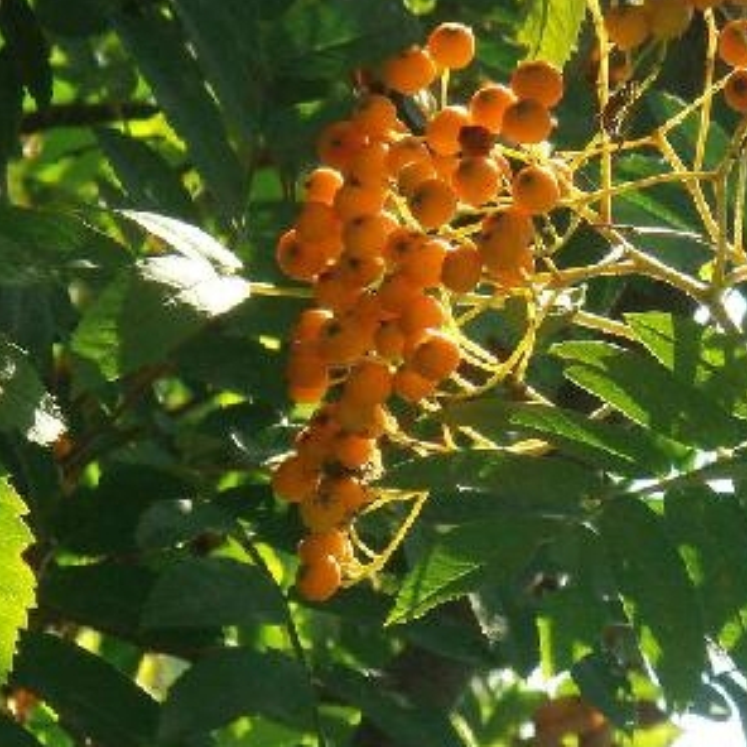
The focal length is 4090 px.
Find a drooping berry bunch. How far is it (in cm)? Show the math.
Pixel: (405, 266)
Edge pixels: (299, 589), (470, 34)
Span in pixels = sqrt((470 - 299)^2 + (589 - 34)^2) = 581 px
Physical span ≈ 11.0 cm
Depth = focal length * physical span / span in pixels = 4090 * 11.0 / 581 = 77.4 cm
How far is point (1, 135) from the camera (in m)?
0.957
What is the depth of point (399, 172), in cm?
77.5
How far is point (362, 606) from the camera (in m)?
0.896
